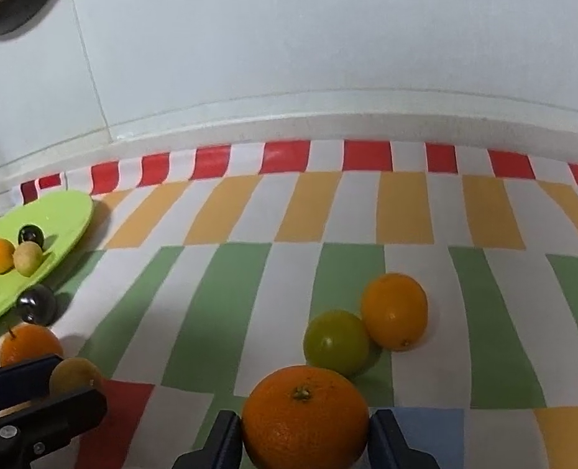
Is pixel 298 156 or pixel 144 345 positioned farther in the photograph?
pixel 298 156

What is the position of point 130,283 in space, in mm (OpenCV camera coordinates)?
(-104, 29, 236)

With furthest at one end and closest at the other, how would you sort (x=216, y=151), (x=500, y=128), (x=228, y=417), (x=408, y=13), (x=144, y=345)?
(x=216, y=151) > (x=500, y=128) > (x=408, y=13) > (x=144, y=345) > (x=228, y=417)

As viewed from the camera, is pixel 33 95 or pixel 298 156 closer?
pixel 298 156

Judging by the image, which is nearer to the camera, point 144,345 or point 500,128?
point 144,345

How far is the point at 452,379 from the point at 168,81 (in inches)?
14.30

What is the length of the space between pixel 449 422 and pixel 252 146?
0.301 meters

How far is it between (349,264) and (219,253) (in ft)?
0.279

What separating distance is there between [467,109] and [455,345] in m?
0.250

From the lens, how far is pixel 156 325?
0.199 meters

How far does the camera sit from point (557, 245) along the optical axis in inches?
8.41

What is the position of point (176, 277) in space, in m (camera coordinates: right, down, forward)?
(-0.071, 0.026, 0.233)

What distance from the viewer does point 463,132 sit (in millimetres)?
322

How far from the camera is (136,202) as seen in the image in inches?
13.53

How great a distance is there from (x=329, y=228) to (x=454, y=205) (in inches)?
3.79

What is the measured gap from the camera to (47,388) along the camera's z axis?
0.139 meters

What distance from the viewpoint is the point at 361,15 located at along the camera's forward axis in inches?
11.73

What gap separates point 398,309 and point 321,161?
0.700 feet

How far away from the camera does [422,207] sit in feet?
0.866

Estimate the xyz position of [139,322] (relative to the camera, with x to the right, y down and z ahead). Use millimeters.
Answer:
(-86, 47, 204)

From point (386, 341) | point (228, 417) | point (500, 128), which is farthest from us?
point (500, 128)

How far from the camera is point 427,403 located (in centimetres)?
13.8

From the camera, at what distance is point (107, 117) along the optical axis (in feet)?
1.276
